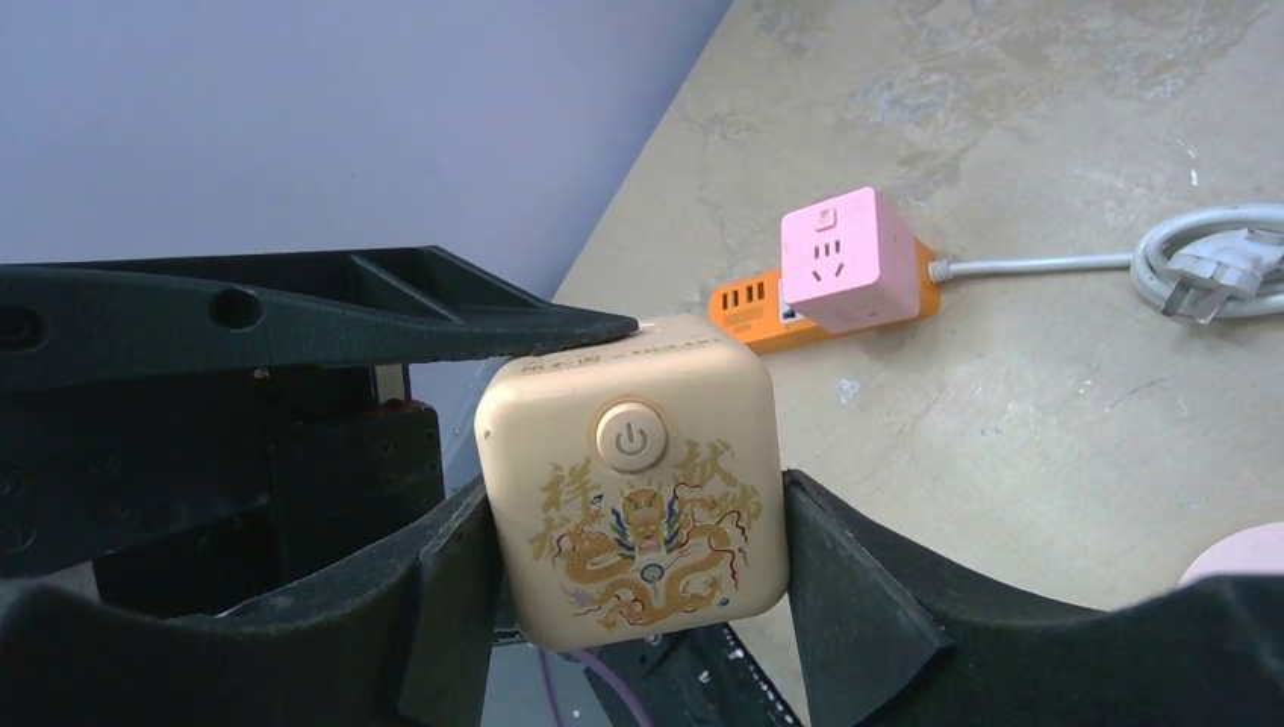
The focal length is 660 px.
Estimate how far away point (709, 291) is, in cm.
54.5
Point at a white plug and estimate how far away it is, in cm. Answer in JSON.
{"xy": [1224, 265], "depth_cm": 28.5}
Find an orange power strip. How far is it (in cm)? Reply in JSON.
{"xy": [751, 314], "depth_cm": 46.9}
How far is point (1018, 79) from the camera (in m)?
0.409
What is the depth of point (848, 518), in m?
0.110
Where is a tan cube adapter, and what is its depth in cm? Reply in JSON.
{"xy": [626, 424], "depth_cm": 11.7}
